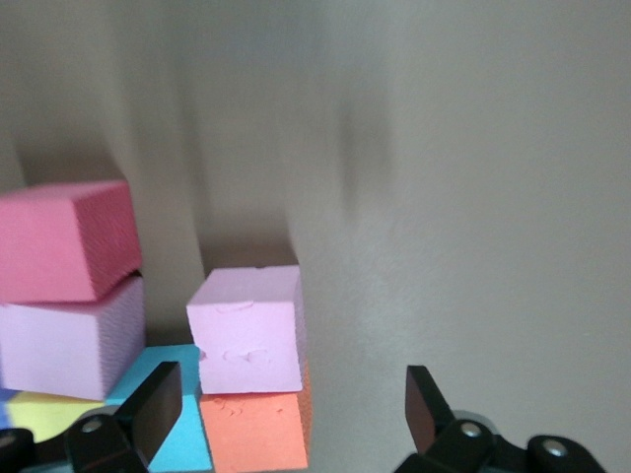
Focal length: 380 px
When the orange block at pixel (257, 431) and the pink cube at pixel (246, 319) are compared, the object closer to the robot's fingertips is the pink cube.
If the pink cube at pixel (246, 319) were picked up and set down at the pink block at pixel (69, 236), it would have traveled across the image to the left.
The vertical direction in the image that takes the gripper away from the pink block at pixel (69, 236) is down.
